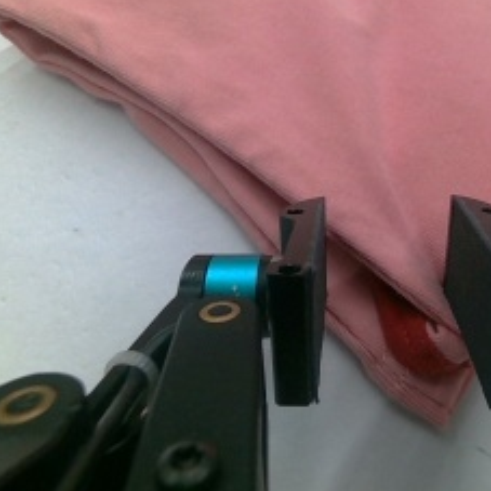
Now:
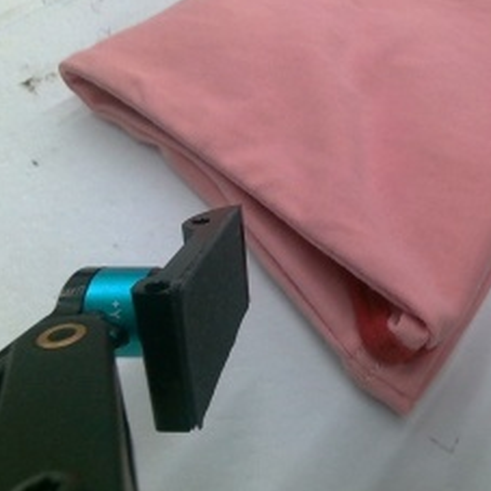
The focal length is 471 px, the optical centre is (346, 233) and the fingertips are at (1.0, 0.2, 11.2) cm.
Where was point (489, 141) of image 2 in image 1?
out of view
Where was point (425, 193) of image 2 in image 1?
[454, 153]
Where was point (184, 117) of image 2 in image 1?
[154, 70]
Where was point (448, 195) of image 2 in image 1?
[483, 154]
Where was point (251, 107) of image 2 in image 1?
[237, 53]
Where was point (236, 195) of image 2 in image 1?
[223, 165]
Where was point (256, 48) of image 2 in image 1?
out of view
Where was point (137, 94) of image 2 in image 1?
[91, 42]
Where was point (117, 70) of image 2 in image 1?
[62, 11]
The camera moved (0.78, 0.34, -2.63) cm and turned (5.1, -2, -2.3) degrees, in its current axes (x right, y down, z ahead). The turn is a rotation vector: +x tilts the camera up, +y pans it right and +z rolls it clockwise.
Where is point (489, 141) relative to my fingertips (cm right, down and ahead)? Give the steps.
In image 1: out of view, so can't triangulate
Estimated depth ≈ 16.0 cm
Right of the camera = (x - centre x) · depth / focal length = (489 - 346) · 16.0 / 471 = 4.9 cm
Down from the camera = (y - centre y) · depth / focal length = (141 - 233) · 16.0 / 471 = -3.1 cm
From the fingertips = (right, down, depth) - fingertips = (4.9, -3.1, 16.0) - (1.0, 0.2, 11.2) = (3.9, -3.3, 4.8) cm
If I closed now, would that point be between the fingertips? no
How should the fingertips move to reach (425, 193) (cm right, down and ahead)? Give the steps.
In image 1: (454, 153)
Lens distortion: small
With the camera's turn undone = (454, 153) rotated by (-5.1, 2, 2.3) degrees = (472, 200)
Parallax in x = 472 - 425 = 47 px
Pixels from centre = 472 - 346 = 126 px
Depth = (focal length · move right - pixels from centre · move ahead) / parallax = (471 · 0.78 - 126 · (-2.63)) / 47 = (367.38 - (-331.38)) / 47 = 698.76 / 47 = 14.9 cm
Right of the camera = (x - centre x) · depth / focal length = (425 - 346) · 14.9 / 471 = 2.5 cm
Down from the camera = (y - centre y) · depth / focal length = (193 - 233) · 14.9 / 471 = -1.3 cm
From the fingertips = (right, down, depth) - fingertips = (2.5, -1.3, 14.9) - (1.0, 0.2, 11.2) = (1.5, -1.5, 3.7) cm
If I closed now, would that point be between the fingertips? no
